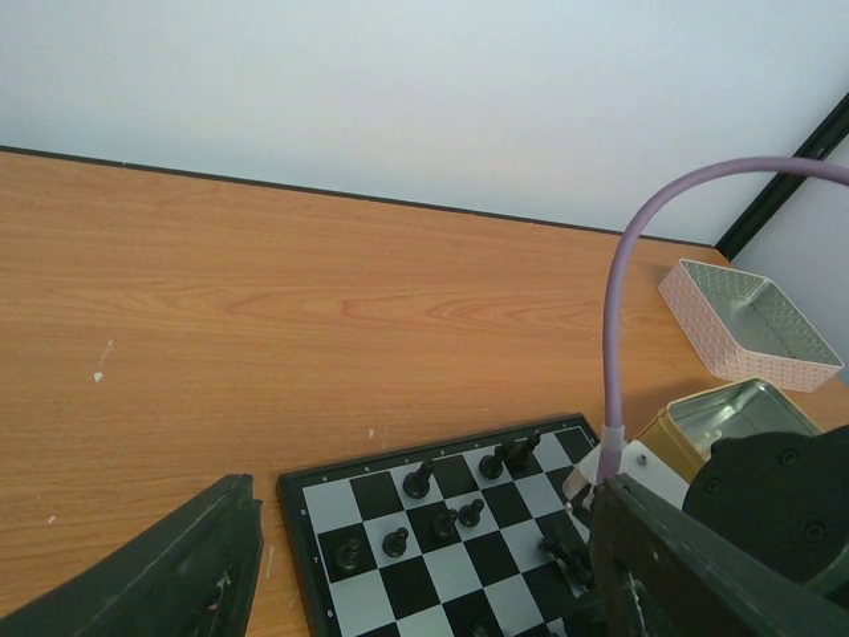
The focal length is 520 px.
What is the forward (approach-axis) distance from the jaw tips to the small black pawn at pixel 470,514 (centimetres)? ~20.3 cm
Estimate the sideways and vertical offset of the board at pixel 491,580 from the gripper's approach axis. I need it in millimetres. 44 mm to the right; 228 mm down
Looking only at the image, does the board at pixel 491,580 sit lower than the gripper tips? yes
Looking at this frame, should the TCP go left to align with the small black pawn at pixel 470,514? no
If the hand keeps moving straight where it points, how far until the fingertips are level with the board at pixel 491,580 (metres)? ~0.167 m
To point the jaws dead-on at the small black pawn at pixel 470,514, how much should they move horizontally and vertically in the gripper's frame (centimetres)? 3.1 cm to the right; 20.5 cm down
